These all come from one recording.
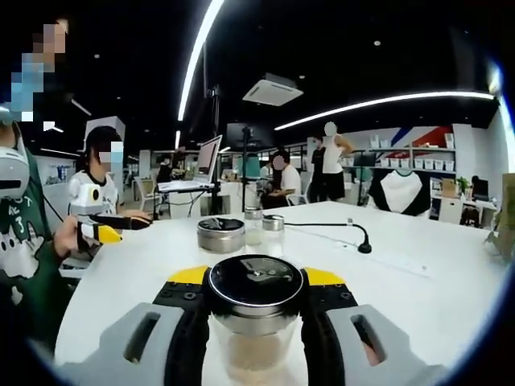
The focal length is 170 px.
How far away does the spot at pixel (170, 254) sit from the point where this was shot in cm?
33 cm
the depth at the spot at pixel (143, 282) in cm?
21 cm
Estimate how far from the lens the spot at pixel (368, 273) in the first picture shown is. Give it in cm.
25 cm
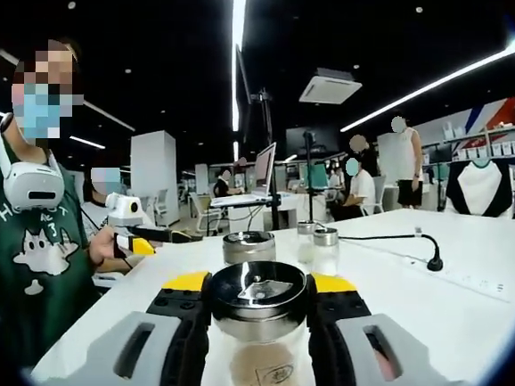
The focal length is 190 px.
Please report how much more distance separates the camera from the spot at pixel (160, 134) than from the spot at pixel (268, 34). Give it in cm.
185 cm
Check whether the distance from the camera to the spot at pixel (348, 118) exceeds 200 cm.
yep
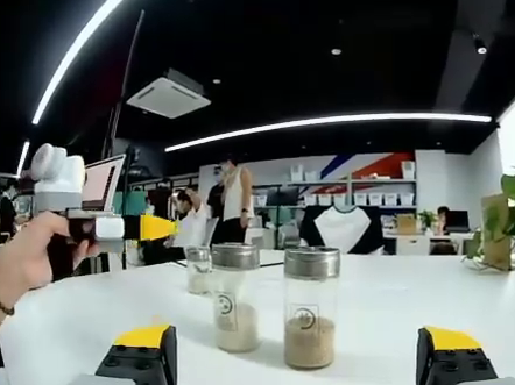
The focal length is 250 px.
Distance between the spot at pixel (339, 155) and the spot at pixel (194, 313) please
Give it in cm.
495 cm
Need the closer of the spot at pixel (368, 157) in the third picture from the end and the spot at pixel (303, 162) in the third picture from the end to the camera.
the spot at pixel (368, 157) in the third picture from the end
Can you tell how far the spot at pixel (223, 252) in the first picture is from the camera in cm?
16 cm
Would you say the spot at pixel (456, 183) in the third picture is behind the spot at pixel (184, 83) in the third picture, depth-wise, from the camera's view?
yep
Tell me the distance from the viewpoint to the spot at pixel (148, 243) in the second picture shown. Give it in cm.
27 cm
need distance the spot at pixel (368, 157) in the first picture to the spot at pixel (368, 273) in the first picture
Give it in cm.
366 cm
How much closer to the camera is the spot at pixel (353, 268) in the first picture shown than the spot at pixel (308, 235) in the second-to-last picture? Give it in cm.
11 cm
